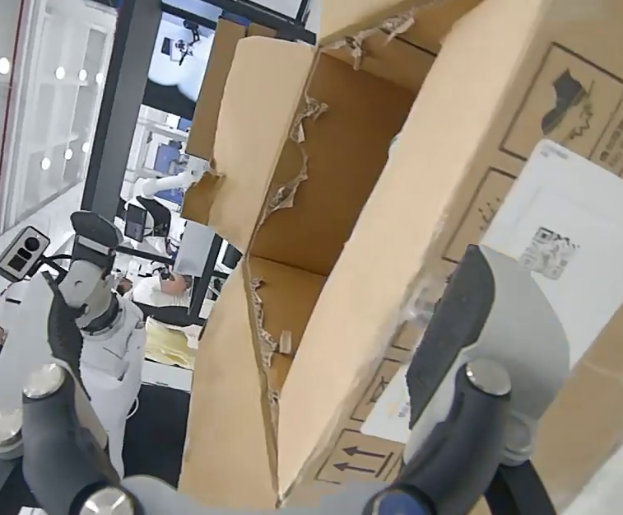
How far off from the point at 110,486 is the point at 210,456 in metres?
0.249

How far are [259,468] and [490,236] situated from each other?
0.578 ft

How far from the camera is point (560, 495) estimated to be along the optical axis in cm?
22.7

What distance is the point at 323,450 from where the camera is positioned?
0.604ft

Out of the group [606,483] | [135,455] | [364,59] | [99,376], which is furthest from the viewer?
[135,455]

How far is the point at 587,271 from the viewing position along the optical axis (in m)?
0.157

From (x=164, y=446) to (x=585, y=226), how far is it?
98.8 cm

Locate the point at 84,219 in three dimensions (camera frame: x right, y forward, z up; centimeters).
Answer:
(-25.1, 41.0, 3.6)

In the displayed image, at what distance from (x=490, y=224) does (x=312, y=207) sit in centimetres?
30.8

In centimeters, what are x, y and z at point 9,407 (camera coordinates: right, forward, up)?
(-6.2, 7.6, -3.2)

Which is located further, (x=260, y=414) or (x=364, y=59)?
(x=364, y=59)

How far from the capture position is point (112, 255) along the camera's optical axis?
43.3 centimetres

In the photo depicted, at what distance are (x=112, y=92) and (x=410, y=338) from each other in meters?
0.869

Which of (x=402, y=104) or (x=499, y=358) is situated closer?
(x=499, y=358)

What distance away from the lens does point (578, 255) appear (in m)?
0.153

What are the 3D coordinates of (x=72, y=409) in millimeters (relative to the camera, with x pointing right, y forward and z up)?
(-45, 72, -29)

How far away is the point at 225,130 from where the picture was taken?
463 millimetres

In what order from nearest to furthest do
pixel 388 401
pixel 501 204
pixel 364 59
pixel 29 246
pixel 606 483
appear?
pixel 501 204 < pixel 388 401 < pixel 606 483 < pixel 364 59 < pixel 29 246

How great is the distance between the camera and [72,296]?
1.351 ft

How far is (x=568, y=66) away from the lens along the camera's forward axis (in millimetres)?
121

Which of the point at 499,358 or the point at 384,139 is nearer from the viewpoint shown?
the point at 499,358

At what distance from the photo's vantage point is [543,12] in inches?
4.47

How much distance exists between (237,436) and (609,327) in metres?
0.214
